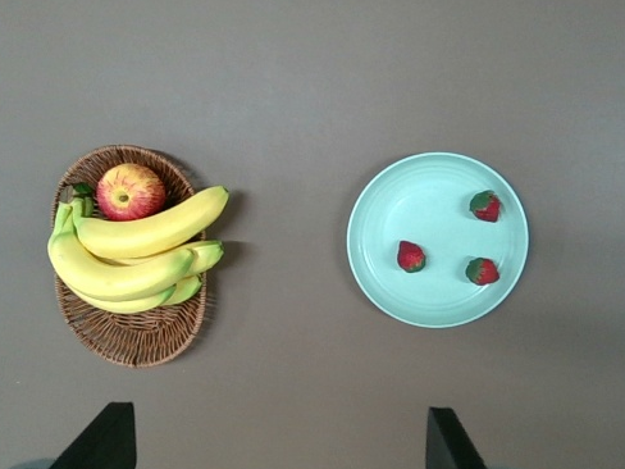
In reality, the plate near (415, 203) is 20 cm wide.
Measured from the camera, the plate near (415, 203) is 57 cm away.
